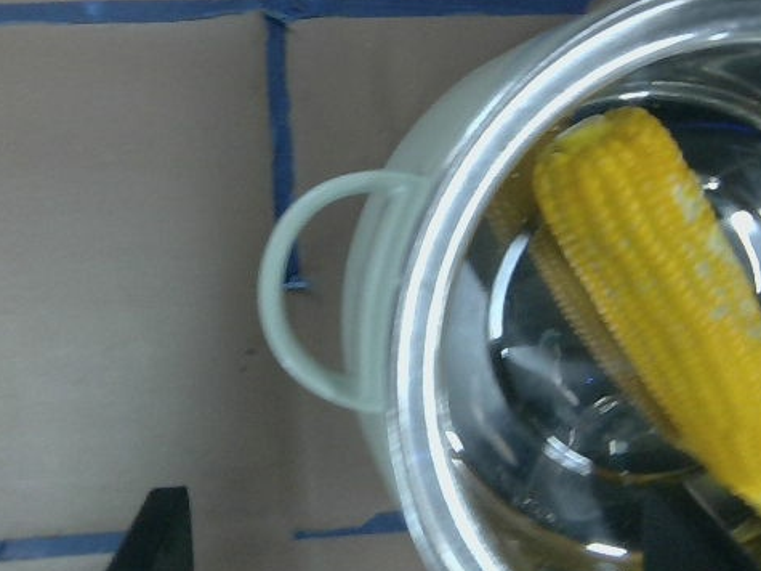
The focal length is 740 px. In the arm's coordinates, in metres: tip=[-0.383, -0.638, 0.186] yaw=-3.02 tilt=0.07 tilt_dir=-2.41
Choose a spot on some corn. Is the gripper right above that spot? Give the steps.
Corn: at (625, 209)
Going straight down, the gripper lands at: (378, 399)
Gap right in the picture ≈ 0.096 m
Gap up in the picture ≈ 0.059 m
Picture right, in the arm's axes = (cos(yaw), sin(yaw)) = (cos(-3.02), sin(-3.02)) = (-0.993, -0.121)
Picture up, in the arm's axes = (-sin(yaw), cos(yaw)) = (0.121, -0.993)
Move = gap right · picture right + gap up · picture up = 0.096 · (-0.993, -0.121) + 0.059 · (0.121, -0.993) = (-0.088, -0.070) m
Target = tip + move = (-0.383, -0.638) + (-0.088, -0.070) = (-0.471, -0.708) m
Distance to move = √((-0.088)² + (-0.070)²) = 0.112 m
Lined up (within 0.02 m)? 0.112 ≥ 0.02, so no
